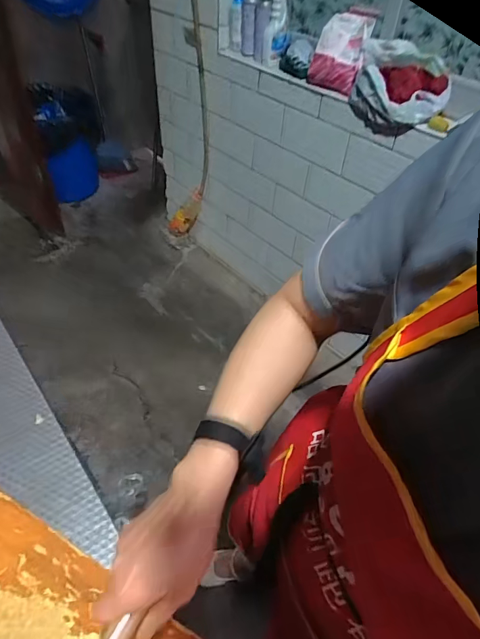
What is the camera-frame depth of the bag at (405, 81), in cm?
113.8
